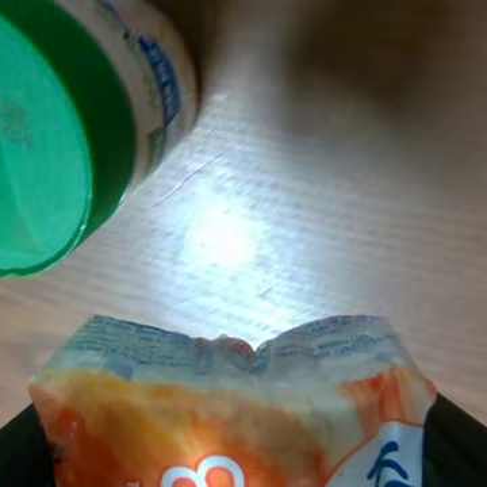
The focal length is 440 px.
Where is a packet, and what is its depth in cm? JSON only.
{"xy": [175, 410], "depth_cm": 6.9}
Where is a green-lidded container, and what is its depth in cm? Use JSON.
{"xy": [8, 103], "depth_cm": 8.9}
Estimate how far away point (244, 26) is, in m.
0.15
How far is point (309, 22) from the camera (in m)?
0.14
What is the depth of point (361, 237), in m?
0.17
